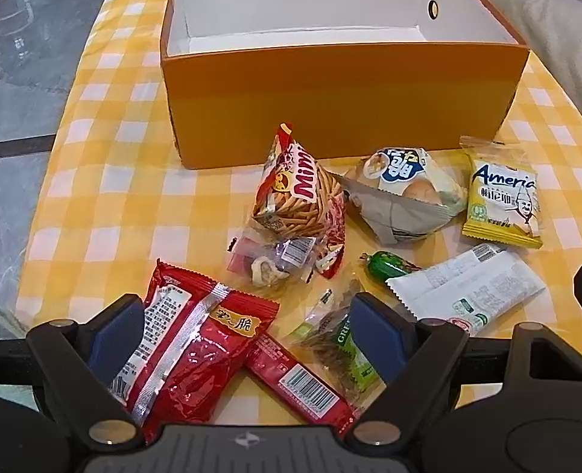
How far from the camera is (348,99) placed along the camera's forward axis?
1.069 feet

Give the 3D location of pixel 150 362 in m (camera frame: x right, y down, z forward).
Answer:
(-0.081, 0.076, 0.249)

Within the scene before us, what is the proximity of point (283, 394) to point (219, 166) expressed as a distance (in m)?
0.196

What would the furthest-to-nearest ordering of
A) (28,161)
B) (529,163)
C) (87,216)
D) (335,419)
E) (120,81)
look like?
(28,161)
(120,81)
(529,163)
(87,216)
(335,419)

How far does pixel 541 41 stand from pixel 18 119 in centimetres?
119.1

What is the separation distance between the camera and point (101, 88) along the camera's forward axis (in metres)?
0.425

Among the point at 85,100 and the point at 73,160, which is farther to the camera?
the point at 85,100

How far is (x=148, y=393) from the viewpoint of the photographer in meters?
0.241

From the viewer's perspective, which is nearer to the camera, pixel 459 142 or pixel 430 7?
pixel 459 142

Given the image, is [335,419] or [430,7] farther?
[430,7]

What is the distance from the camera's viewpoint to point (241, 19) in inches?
18.25

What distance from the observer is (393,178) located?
0.969ft

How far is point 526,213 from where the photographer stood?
0.314m

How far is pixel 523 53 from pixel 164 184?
1.037 feet

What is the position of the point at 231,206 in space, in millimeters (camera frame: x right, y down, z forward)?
(-46, -23, 348)

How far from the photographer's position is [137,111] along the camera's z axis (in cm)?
40.8

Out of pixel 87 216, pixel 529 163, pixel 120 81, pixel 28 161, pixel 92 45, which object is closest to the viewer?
pixel 87 216

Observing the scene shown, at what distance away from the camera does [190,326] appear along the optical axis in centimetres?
26.0

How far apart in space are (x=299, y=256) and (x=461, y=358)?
0.197 m

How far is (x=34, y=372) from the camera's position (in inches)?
3.21

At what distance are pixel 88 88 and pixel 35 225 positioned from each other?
17.4cm

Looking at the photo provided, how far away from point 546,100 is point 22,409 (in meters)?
0.543

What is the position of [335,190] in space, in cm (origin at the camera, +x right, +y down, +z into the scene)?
(3.0, -3.1, 30.5)
